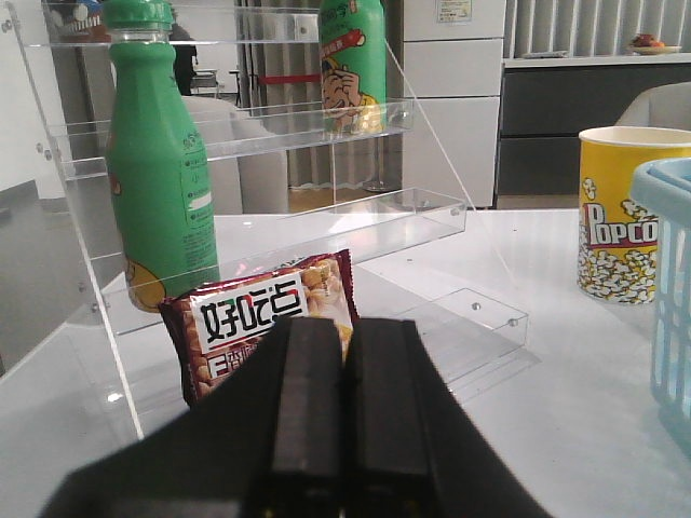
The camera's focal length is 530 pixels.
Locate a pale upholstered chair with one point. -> (659, 108)
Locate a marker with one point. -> Not in frame.
